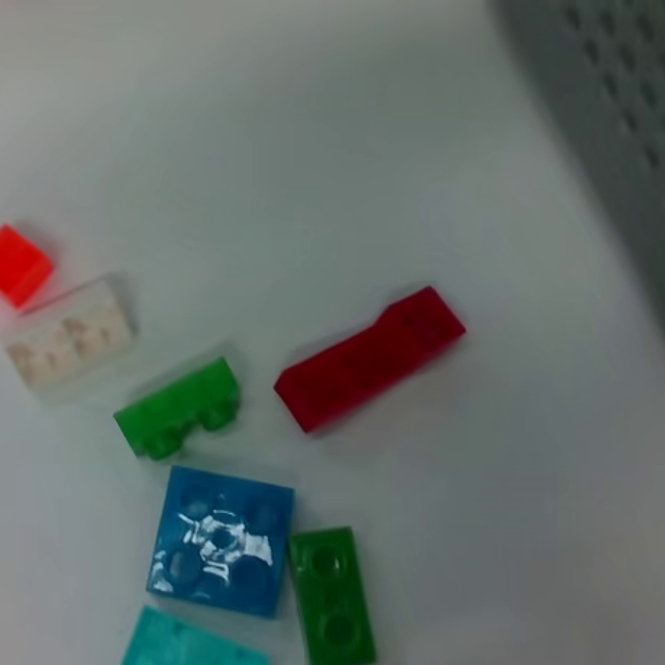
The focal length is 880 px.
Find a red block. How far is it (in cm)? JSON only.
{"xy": [328, 384], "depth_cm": 22.4}
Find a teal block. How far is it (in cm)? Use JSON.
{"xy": [174, 658], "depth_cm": 20.3}
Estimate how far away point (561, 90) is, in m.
0.23
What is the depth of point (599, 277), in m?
0.24
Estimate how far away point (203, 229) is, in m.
0.25
